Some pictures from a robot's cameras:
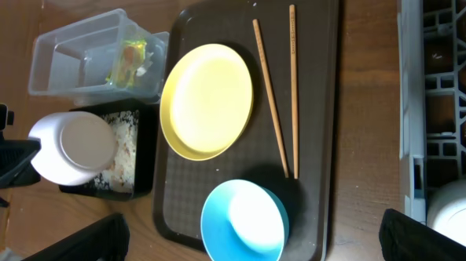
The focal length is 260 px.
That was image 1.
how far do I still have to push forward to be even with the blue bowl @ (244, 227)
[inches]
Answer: 7.8 in.
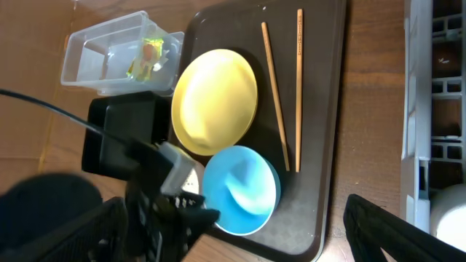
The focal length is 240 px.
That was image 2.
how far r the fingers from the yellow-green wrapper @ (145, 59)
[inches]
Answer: 15.7 in.
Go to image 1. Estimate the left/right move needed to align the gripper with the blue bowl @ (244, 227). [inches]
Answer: Left by 0.3 in.
